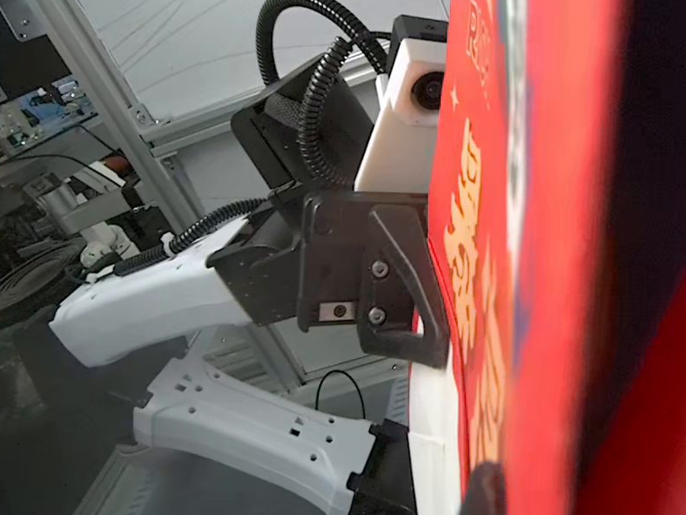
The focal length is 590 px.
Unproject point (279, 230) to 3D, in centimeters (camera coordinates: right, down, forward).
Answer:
(-3.5, -1.8, 39.2)

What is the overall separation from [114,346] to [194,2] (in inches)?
14.59

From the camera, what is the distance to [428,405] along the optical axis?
0.855 feet

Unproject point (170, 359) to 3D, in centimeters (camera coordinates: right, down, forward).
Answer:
(-13.6, 7.5, 57.6)

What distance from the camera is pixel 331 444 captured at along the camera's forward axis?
21.52 inches

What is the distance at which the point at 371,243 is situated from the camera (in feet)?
0.875

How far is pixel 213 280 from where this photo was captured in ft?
1.468

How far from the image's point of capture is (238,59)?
0.719 metres

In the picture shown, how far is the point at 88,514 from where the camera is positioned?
0.944 meters

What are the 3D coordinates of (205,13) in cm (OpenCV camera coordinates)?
(-14.9, -26.2, 70.0)

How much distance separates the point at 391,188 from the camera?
26.7 cm

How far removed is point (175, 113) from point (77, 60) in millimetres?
114

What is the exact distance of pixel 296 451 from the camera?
0.546m

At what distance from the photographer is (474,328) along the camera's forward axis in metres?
0.165

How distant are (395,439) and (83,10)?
56.4 centimetres

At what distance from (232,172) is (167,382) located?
0.997 ft
